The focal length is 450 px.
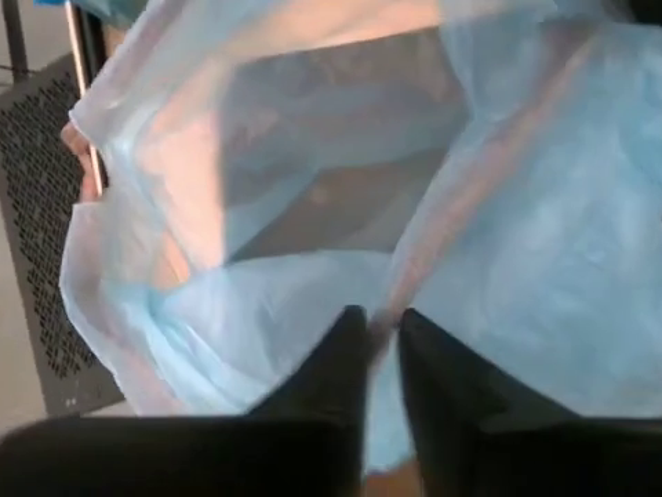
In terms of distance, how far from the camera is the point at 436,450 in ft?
0.25

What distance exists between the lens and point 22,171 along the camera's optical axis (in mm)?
809

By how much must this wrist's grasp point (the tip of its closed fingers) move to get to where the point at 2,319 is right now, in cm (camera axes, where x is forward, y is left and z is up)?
(146.7, 115.3, -22.6)

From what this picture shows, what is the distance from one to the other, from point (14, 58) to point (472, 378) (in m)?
2.14

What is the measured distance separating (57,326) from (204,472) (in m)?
0.85

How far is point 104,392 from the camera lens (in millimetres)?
712

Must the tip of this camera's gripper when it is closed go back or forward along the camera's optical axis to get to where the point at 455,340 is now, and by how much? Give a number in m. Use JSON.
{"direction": "back", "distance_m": 0.025}

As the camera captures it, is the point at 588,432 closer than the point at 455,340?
Yes

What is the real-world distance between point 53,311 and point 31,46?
4.595ft

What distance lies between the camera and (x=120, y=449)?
3.5 cm

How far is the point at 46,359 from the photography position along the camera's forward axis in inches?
29.59

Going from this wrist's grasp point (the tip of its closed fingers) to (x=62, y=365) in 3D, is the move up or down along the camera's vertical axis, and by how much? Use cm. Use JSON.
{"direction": "down", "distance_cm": 17.0}

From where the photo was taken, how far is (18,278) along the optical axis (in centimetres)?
78.5

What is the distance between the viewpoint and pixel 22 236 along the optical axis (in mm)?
793

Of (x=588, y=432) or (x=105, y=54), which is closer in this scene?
(x=588, y=432)

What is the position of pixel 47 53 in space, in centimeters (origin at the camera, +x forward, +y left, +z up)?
(164.5, 102.1, 70.4)

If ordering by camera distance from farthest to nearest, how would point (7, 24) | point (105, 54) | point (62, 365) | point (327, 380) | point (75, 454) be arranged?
1. point (7, 24)
2. point (62, 365)
3. point (105, 54)
4. point (327, 380)
5. point (75, 454)

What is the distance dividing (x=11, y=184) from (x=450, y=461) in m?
0.96

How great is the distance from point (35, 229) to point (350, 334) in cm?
86.9

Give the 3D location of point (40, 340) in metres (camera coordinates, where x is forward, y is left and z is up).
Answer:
(0.758, 0.485, -0.153)

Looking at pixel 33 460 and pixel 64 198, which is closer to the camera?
pixel 33 460

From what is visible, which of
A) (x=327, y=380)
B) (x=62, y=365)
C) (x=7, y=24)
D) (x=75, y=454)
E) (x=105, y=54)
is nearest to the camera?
(x=75, y=454)

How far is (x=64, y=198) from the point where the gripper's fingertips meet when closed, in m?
0.82

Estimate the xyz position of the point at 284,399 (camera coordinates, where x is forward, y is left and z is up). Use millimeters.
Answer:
(62, 6, -21)

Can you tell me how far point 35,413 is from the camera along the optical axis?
4.905 ft

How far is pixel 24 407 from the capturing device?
151.0 cm
